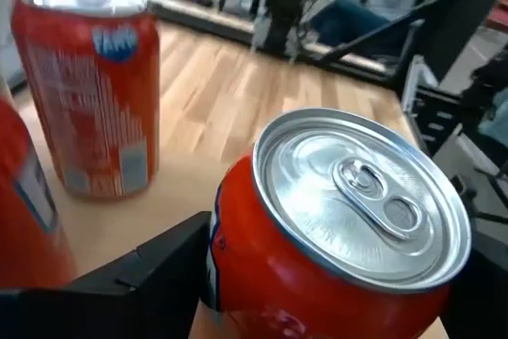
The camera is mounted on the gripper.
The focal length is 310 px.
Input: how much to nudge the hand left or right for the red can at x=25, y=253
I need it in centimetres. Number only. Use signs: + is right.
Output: -9.6
